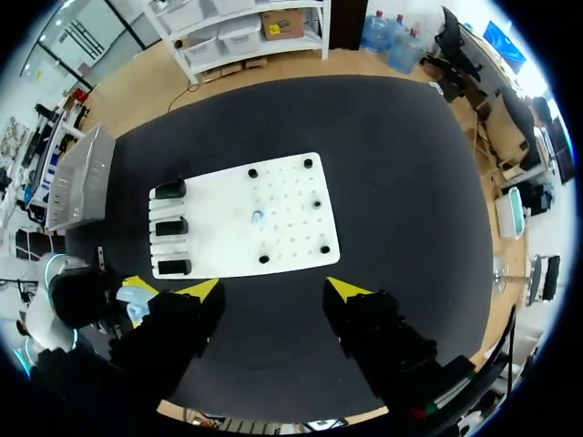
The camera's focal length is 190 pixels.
What's the distance to the black stands near x=170, y=227 from the camera position, in centimetres?
The black stands near x=170, y=227 has a depth from the camera of 25.2 centimetres.
How far away from the viewer does the spot at x=175, y=230 sit, in centimetres?
The spot at x=175, y=230 is at a depth of 25.3 centimetres.
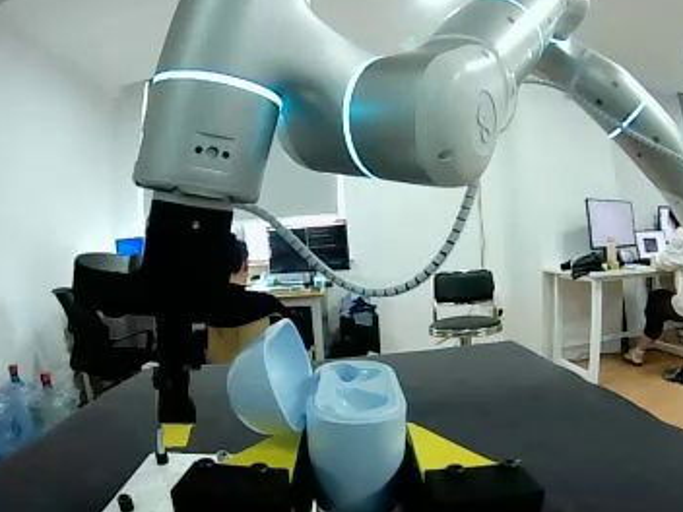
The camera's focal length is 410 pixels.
What's the distance to the open case near x=346, y=429 from the camera position, in centimetres?
The open case near x=346, y=429 has a depth from the camera of 9.2 centimetres.
How far away from the viewer does the spot at x=313, y=179 sit, in centimetres?
The spot at x=313, y=179 is at a depth of 288.3 centimetres.
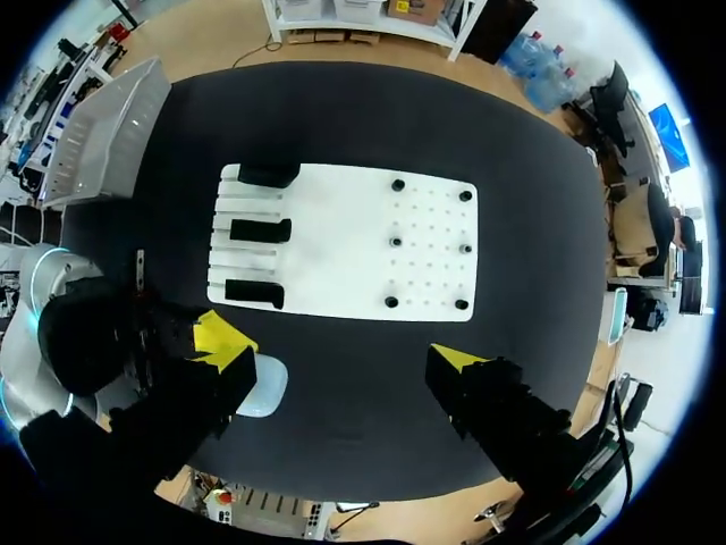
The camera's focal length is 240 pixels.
What's the distance to the board near x=340, y=244 from the camera position, in centimetres?
The board near x=340, y=244 has a depth from the camera of 23.9 centimetres.
How far away from the viewer does the spot at x=525, y=178 sit, in centimetres?
The spot at x=525, y=178 is at a depth of 25.1 centimetres.
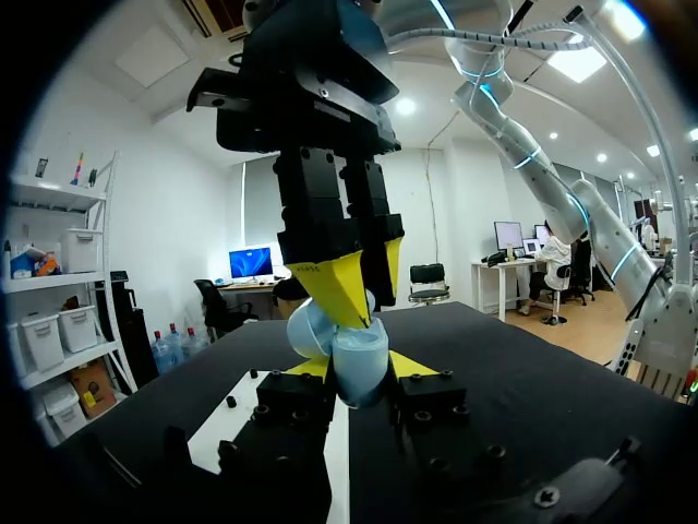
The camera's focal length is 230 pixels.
What's the distance to the spot at x=236, y=240 from the camera position, in centimetres?
The spot at x=236, y=240 has a depth from the camera of 285.9 centimetres.
How far away from the viewer does the spot at x=376, y=421 sit, in centimetres?
The spot at x=376, y=421 is at a depth of 19.5 centimetres.
